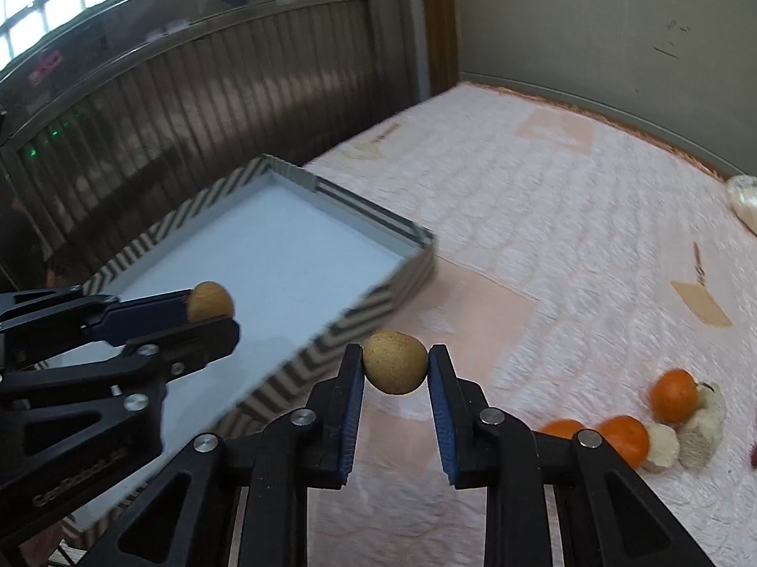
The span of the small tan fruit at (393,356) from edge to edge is 2.4cm.
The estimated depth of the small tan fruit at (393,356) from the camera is 11.2cm.
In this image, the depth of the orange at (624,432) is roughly 11.1cm.
